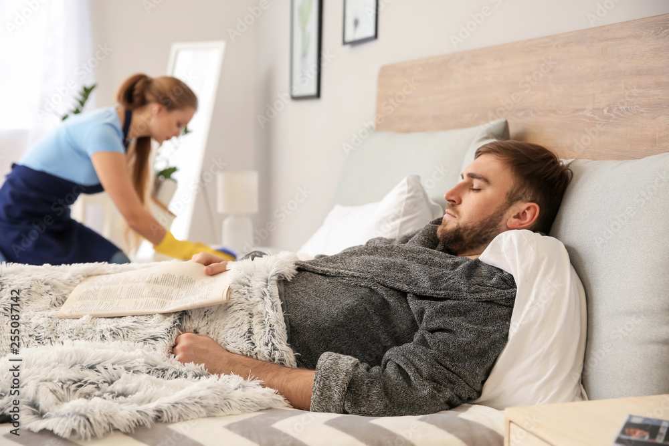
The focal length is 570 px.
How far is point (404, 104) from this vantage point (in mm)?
2006

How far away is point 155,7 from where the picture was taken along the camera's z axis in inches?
141

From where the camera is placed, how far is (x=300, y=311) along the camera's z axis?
1.13m

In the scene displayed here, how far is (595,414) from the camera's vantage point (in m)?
0.74

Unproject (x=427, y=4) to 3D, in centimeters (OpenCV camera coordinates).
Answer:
(32, -76, 197)

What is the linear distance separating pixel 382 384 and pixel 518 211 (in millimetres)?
528

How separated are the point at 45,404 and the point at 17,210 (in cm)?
136

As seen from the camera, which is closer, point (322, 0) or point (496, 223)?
point (496, 223)

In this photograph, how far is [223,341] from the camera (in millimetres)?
1101

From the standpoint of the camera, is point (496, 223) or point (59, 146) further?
point (59, 146)

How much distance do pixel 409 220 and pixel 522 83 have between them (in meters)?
0.47

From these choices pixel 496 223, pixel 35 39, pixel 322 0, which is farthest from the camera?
pixel 35 39

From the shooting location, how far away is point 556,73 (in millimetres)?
1397

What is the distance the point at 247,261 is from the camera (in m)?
1.24

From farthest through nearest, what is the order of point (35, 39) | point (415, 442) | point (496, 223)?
point (35, 39) → point (496, 223) → point (415, 442)

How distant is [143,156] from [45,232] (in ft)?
1.64

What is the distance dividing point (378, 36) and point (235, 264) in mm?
1371

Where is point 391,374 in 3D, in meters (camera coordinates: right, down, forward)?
(0.10, 0.25, 0.95)

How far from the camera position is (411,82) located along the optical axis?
1962 mm

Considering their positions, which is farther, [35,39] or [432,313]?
[35,39]

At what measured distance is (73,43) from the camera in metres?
3.39

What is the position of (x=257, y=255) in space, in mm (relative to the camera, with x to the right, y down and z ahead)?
(-189, 79, 1410)

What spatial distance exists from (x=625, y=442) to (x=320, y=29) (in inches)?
95.1
